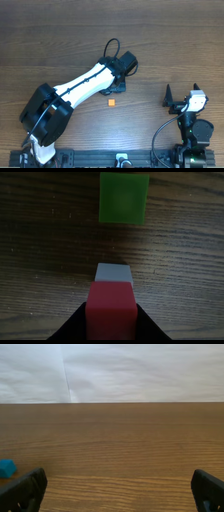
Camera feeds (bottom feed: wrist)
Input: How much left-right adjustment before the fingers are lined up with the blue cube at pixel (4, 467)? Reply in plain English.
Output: The left/right displacement of the blue cube at pixel (4, 467) relative to the tool tip is 234 millimeters to the left.
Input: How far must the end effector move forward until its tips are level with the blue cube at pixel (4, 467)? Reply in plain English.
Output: Moving straight along its axis, the tool tip reaches the level of the blue cube at pixel (4, 467) after 158 millimeters.
